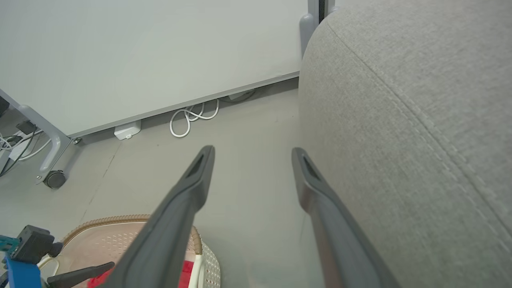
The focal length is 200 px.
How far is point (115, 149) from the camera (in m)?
0.731
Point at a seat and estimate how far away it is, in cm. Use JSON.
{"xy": [420, 120], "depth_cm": 11.9}
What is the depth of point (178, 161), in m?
0.618
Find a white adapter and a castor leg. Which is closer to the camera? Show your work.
White adapter: pixel (127, 130), depth ≈ 74.8 cm
Castor leg: pixel (52, 153), depth ≈ 67.8 cm
Comparison: 67.8 < 74.8
Closer: castor leg
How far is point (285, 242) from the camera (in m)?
0.402
